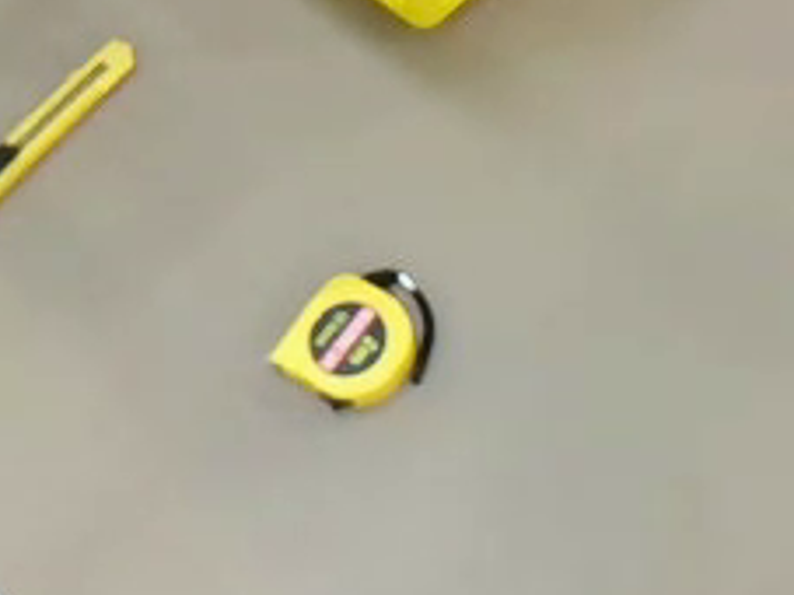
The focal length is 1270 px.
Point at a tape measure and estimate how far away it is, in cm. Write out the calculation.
Position in the image: (358, 341)
Edge pixels: (323, 397), (409, 277)
Span in the image = √((409 − 323)² + (397 − 277)²) = 148 px
Real span ≈ 7.4 cm
Depth = focal length × real span ÷ span in the image = 1270 × 7.4 ÷ 148 = 63.5 cm
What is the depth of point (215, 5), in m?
0.721
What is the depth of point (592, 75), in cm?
68.5
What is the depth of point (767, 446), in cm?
60.0
